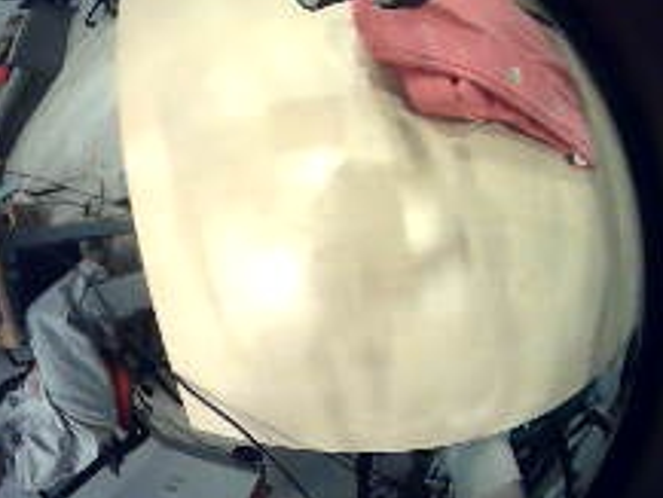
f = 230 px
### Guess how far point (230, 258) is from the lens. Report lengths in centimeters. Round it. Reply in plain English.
The depth of point (230, 258) is 20 centimeters.

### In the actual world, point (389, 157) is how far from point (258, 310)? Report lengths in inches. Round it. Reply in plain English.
The real-world distance between point (389, 157) and point (258, 310) is approximately 7 inches.

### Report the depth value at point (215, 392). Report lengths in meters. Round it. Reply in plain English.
Point (215, 392) lies at roughly 0.22 meters from the camera.

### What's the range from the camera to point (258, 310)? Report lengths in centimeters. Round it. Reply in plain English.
Point (258, 310) has a depth from the camera of 21 centimeters.

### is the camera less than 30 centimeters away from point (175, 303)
Yes

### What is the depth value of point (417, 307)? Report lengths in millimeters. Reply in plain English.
The range from the camera to point (417, 307) is 205 millimeters.

